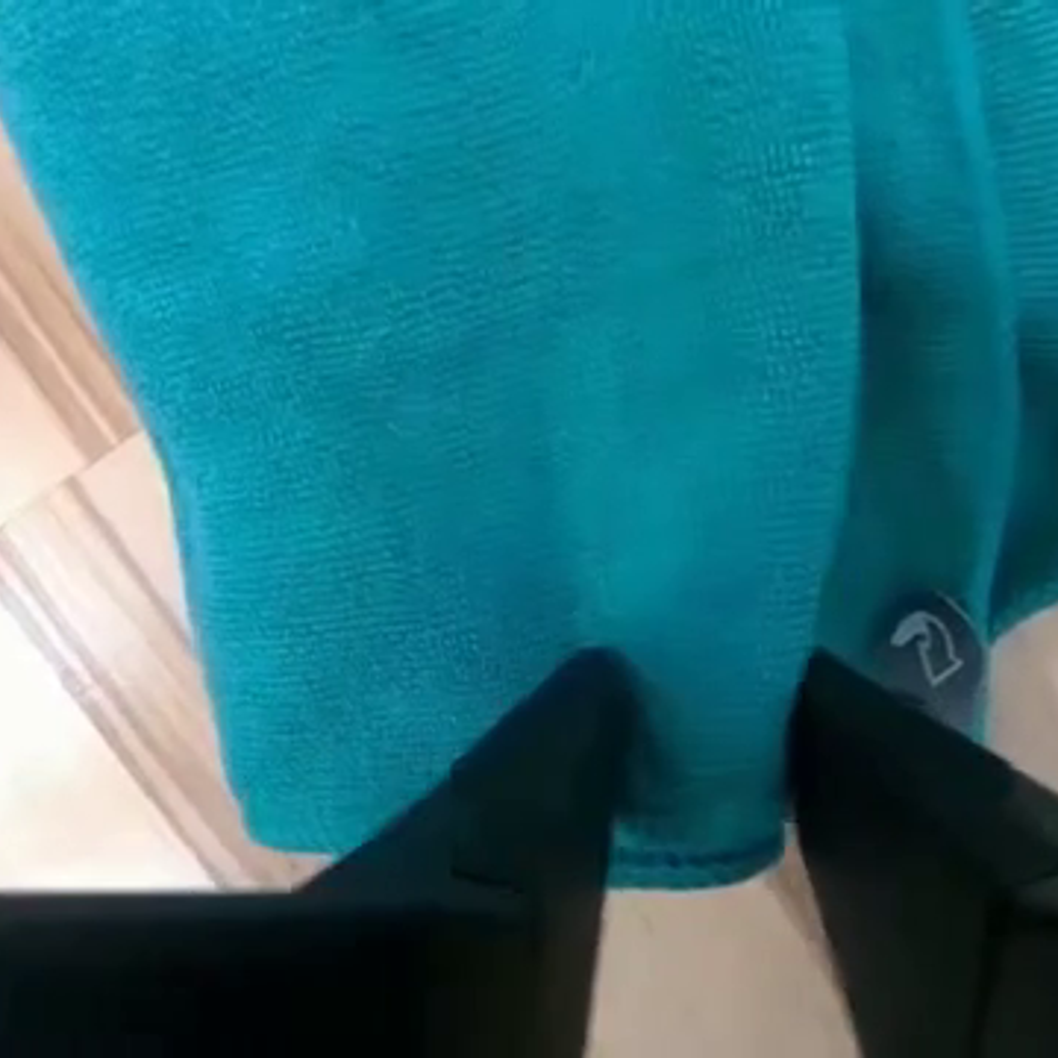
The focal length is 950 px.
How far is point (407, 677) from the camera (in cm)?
11.6
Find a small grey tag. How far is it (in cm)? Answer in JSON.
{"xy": [930, 648], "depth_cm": 11.4}
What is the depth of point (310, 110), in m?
0.102
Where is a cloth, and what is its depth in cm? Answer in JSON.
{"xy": [674, 324], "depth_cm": 9.9}
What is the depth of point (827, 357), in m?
0.095
